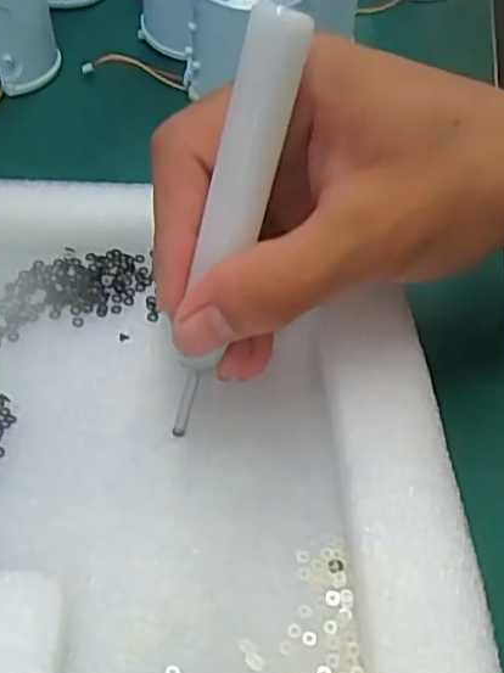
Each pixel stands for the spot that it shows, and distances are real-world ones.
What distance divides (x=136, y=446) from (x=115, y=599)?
0.151 ft

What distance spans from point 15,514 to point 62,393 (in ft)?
0.136

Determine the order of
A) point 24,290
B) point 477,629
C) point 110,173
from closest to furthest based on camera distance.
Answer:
1. point 477,629
2. point 24,290
3. point 110,173

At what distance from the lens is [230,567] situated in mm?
190

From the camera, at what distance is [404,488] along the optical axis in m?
0.188

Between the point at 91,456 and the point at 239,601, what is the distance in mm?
60

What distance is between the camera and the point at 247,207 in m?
0.185

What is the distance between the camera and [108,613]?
0.180 m

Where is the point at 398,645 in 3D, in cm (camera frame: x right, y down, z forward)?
(3.3, 7.0, 16.3)

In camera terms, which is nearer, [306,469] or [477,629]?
[477,629]

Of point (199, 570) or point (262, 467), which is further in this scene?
point (262, 467)

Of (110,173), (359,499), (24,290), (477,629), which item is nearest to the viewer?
(477,629)

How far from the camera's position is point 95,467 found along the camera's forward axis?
0.207m

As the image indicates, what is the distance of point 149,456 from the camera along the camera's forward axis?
0.691 ft

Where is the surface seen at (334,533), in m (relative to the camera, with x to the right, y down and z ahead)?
(0.023, 0.054, 0.197)

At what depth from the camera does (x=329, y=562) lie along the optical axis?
0.191 meters

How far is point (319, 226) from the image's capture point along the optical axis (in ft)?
0.592

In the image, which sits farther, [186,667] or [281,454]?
[281,454]

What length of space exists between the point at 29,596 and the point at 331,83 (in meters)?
0.146

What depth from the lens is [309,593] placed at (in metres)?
0.186

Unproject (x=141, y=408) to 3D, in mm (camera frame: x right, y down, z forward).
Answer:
(-34, 22, 221)

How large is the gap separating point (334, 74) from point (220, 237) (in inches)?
2.00
